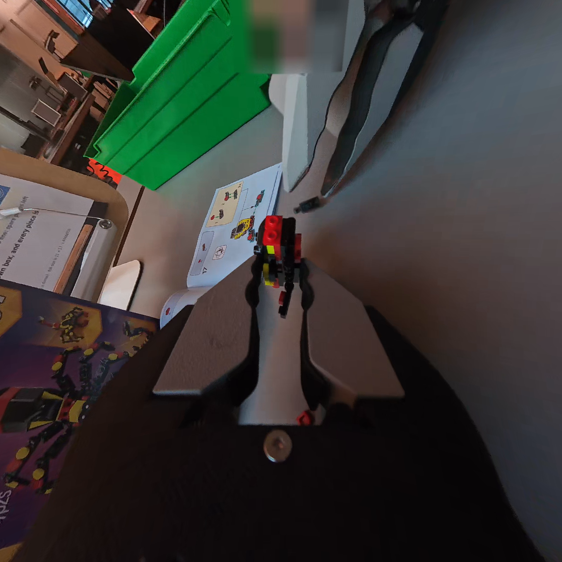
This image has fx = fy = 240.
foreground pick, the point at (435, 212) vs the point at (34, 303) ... point at (435, 212)
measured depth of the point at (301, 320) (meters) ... 0.168
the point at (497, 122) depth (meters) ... 0.142
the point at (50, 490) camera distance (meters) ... 0.151
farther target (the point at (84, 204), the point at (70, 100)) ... point at (70, 100)
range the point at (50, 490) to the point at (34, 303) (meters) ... 0.122
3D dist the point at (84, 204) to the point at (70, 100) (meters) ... 6.047
